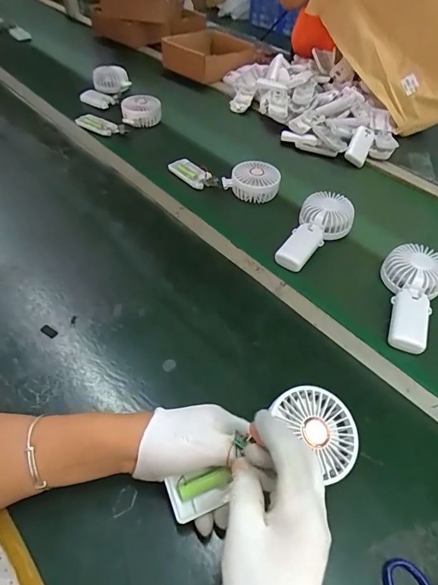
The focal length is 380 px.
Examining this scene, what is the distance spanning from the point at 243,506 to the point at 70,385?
259 mm

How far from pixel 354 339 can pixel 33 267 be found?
467 millimetres

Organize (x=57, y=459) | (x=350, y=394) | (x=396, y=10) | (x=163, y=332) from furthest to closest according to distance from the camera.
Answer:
(x=396, y=10) → (x=163, y=332) → (x=350, y=394) → (x=57, y=459)

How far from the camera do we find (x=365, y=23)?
0.90 m

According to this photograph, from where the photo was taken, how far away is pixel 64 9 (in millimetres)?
1145

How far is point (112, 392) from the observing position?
17.65 inches

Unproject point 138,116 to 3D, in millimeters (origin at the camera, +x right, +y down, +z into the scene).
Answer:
(-176, -385, 834)

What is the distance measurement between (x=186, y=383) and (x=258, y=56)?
3.705 feet

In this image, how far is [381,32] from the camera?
0.89 meters

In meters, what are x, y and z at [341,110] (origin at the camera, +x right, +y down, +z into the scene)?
(0.285, -0.423, 0.888)

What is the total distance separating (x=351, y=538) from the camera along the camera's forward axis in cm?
35.1

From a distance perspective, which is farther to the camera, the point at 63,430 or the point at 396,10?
the point at 396,10

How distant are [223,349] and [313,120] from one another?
0.64 m

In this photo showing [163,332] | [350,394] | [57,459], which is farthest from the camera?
[163,332]

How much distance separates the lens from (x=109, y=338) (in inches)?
19.20

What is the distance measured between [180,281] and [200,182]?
26.2cm

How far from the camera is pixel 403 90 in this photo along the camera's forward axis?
882 millimetres

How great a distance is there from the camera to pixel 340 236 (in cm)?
63.9

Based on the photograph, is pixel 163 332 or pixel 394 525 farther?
pixel 163 332

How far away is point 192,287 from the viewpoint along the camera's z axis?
53.8 centimetres

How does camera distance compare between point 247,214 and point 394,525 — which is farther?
point 247,214

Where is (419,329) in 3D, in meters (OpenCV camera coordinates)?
(0.259, 0.047, 0.493)

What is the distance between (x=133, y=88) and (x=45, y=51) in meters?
0.32
